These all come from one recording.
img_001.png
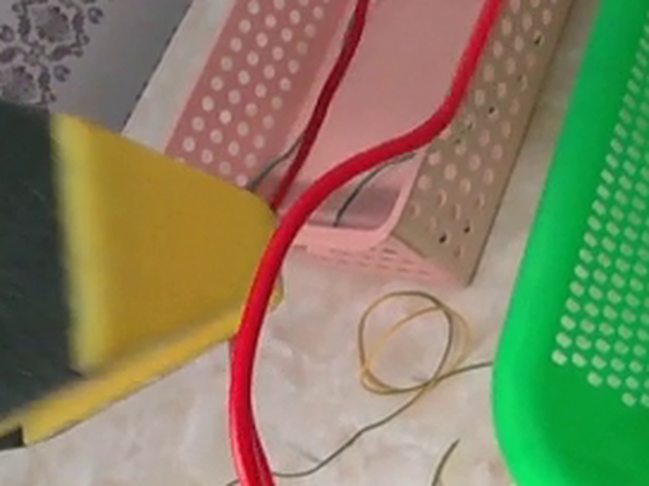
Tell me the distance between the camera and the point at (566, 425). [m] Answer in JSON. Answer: {"result_m": 0.344}
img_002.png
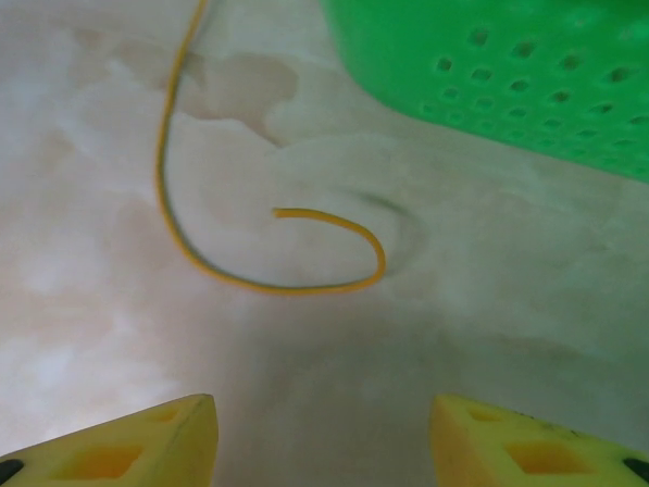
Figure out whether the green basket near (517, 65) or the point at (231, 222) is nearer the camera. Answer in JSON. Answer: {"result": "green basket near (517, 65)"}
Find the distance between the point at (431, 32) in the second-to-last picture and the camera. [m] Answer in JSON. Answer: {"result_m": 0.608}
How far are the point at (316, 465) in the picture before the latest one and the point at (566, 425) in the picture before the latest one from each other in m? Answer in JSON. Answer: {"result_m": 0.201}
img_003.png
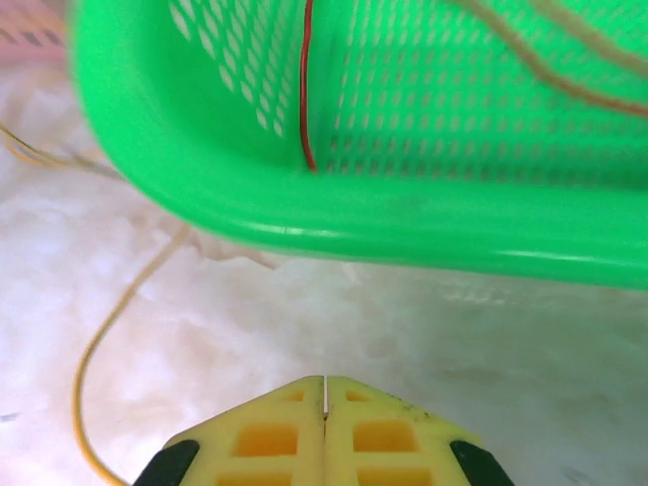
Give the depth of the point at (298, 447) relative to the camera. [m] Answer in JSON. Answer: {"result_m": 0.064}
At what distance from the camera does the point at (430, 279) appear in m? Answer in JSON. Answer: {"result_m": 0.160}
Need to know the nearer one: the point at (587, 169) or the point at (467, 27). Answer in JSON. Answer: {"result": "point at (587, 169)"}
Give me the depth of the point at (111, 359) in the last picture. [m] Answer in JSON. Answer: {"result_m": 0.172}
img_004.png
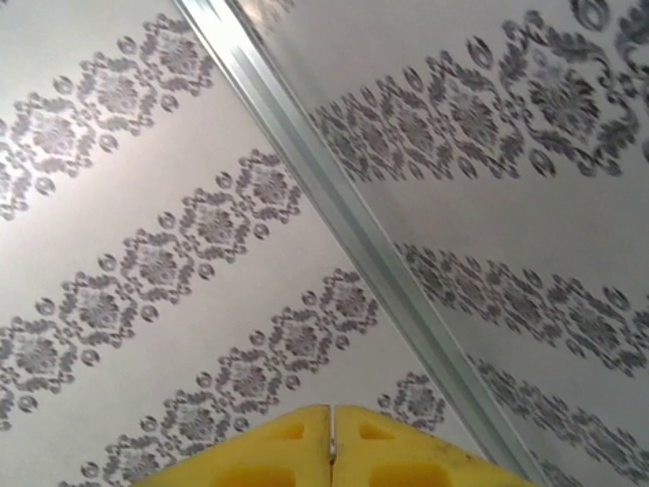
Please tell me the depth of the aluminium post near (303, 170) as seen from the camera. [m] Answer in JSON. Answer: {"result_m": 0.472}
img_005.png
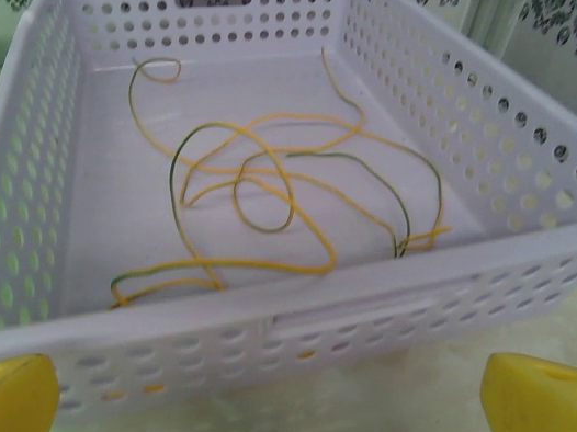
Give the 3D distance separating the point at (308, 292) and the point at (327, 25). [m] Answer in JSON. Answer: {"result_m": 0.347}
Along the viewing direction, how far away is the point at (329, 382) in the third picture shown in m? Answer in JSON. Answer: {"result_m": 0.086}
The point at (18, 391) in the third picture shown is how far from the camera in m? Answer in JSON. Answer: {"result_m": 0.174}
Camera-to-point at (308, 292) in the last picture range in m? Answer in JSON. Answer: {"result_m": 0.122}
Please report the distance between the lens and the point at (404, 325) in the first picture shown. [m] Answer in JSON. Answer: {"result_m": 0.518}
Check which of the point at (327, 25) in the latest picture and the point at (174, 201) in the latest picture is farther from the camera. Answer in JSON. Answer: {"result": "point at (327, 25) in the latest picture"}
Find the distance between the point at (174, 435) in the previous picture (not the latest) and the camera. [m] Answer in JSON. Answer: {"result_m": 0.484}
